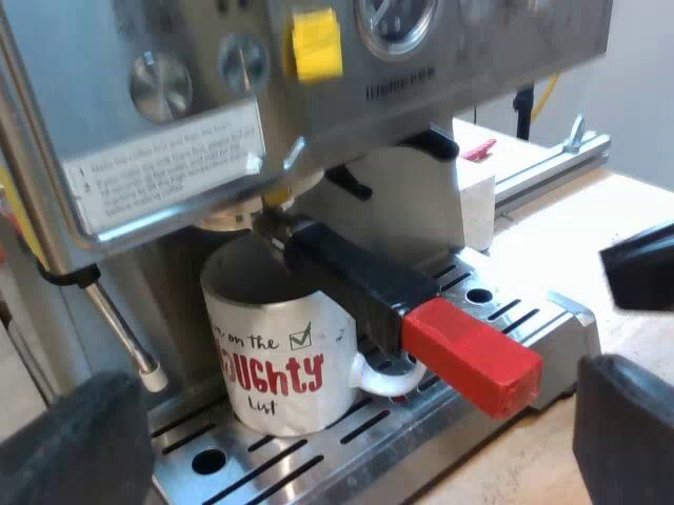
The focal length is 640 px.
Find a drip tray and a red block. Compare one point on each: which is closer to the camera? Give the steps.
Drip tray: pixel (392, 444), depth ≈ 35.4 cm
Red block: pixel (482, 363), depth ≈ 20.3 cm
Compare the depths: 20.3 < 35.4
Answer: red block
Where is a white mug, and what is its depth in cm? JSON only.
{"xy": [296, 368], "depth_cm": 33.3}
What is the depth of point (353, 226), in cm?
42.9
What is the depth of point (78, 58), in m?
0.181
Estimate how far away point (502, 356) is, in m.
0.204
